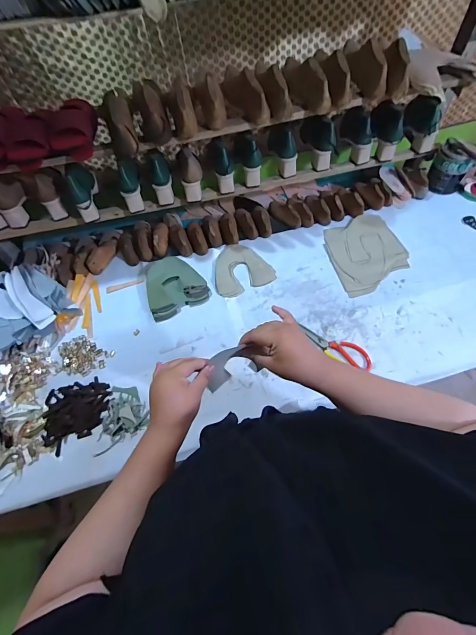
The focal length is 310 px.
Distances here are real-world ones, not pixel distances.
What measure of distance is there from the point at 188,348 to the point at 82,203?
0.509 meters

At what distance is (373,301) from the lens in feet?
2.821

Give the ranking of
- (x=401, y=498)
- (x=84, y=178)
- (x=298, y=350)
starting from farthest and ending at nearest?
(x=84, y=178), (x=298, y=350), (x=401, y=498)

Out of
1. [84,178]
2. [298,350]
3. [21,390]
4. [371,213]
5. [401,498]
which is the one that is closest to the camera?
[401,498]

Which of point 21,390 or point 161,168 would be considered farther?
point 161,168

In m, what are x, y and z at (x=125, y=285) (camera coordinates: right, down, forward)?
(-0.351, -0.098, 0.967)

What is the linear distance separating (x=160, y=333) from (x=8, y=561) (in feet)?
3.286

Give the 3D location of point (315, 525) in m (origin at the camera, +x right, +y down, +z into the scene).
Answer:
(0.058, 0.155, 0.232)

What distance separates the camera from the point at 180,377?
0.459 meters

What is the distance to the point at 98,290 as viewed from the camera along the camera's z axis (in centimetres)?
94.5

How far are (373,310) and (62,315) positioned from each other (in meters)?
0.862

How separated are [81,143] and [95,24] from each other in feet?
1.343

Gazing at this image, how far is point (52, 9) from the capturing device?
1.814 feet

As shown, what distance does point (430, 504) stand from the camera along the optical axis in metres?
0.211

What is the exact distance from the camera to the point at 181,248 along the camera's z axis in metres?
0.977

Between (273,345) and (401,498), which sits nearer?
(401,498)

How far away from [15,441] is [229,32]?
1240 millimetres

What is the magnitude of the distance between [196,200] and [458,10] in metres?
1.025

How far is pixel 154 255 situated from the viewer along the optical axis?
995 mm

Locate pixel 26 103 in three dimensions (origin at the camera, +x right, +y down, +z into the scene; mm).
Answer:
(-650, -659, 957)

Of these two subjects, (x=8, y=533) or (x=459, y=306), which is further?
(x=8, y=533)

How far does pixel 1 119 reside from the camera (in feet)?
2.527

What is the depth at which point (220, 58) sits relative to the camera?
37.94 inches
